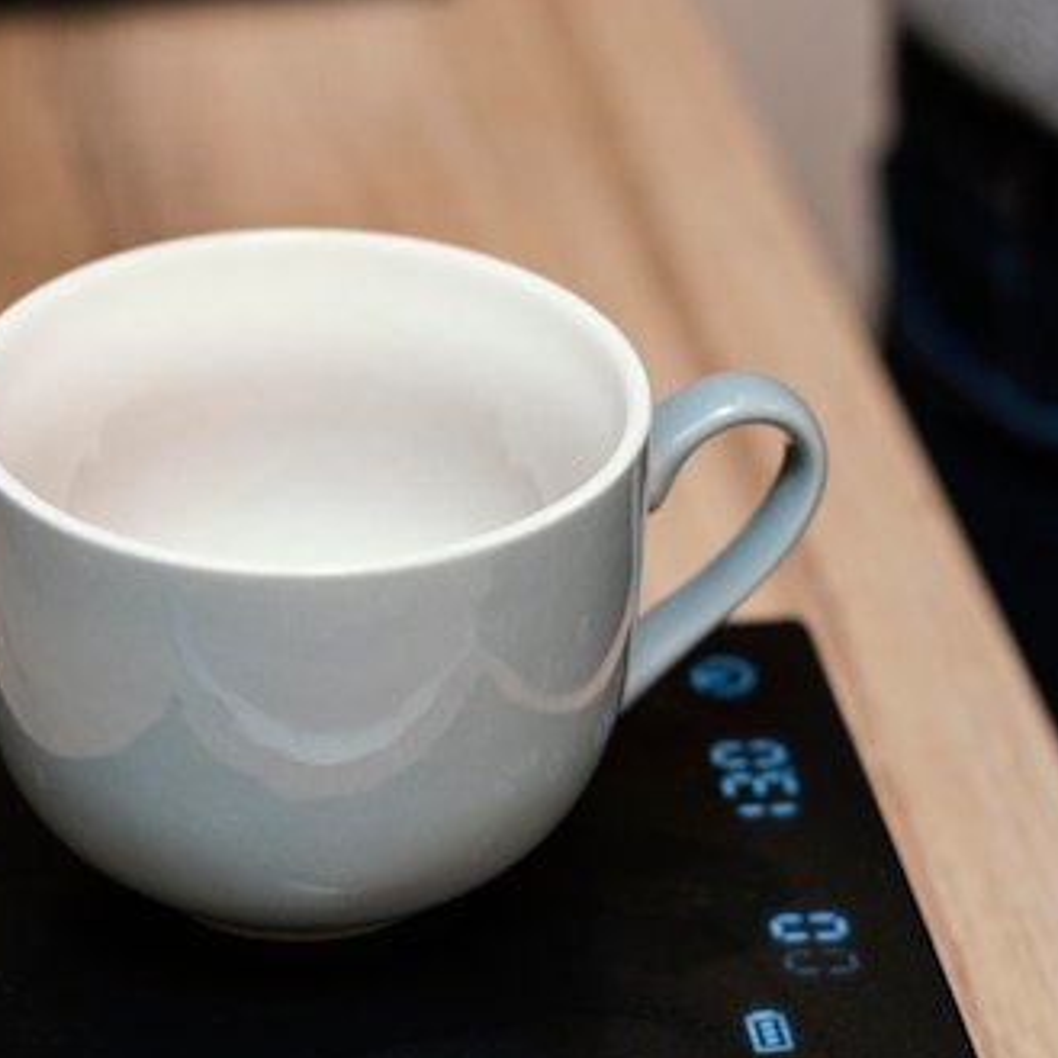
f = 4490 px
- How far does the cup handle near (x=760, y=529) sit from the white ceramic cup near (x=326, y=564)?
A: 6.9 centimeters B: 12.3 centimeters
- A
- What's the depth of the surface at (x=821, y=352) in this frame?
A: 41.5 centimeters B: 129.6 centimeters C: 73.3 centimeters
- C
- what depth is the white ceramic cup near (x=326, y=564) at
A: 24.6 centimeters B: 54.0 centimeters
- B
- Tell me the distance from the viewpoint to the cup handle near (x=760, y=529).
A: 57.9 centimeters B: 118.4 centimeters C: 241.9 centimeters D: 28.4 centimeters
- A
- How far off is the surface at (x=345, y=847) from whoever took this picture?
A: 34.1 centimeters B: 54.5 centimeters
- B
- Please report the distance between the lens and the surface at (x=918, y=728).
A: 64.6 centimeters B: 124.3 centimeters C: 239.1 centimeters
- A
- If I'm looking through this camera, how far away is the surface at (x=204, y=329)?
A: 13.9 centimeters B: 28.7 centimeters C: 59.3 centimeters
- C
